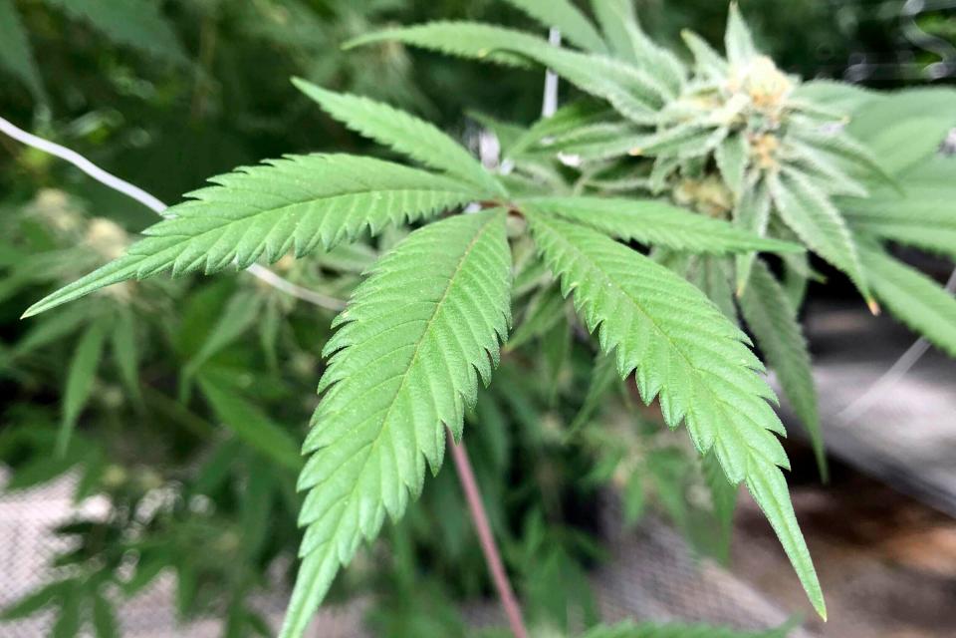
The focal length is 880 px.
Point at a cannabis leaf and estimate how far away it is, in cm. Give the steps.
Position in the image: (275, 218)
Edges: (24, 314), (474, 186)
Size in the image = sqrt((474 - 24)^2 + (314 - 186)^2) = 468 px
Actual size ≈ 9.5 cm
Depth = focal length * actual size / size in the image = 880 * 9.5 / 468 = 17.9 cm
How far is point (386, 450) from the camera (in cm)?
15.1
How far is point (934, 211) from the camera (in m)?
0.240
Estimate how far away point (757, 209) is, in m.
0.226
